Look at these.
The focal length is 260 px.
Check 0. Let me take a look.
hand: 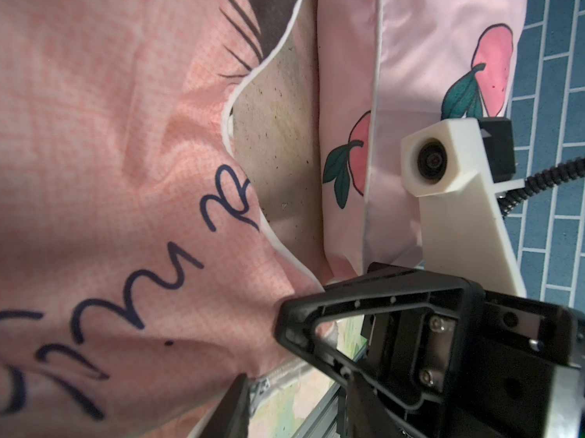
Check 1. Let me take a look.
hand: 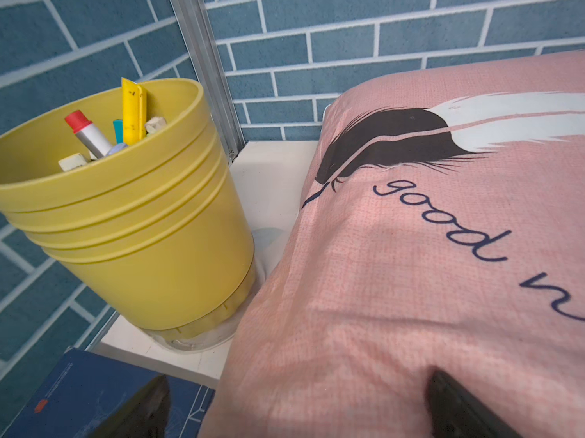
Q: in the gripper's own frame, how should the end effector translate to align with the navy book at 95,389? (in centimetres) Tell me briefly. Go 17.1 centimetres to the left and 12.7 centimetres down.
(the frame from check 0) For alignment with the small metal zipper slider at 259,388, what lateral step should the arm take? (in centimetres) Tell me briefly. Just about 1.7 centimetres to the left.
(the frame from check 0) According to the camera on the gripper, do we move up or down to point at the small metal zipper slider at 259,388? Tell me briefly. Down, as the camera sees it.
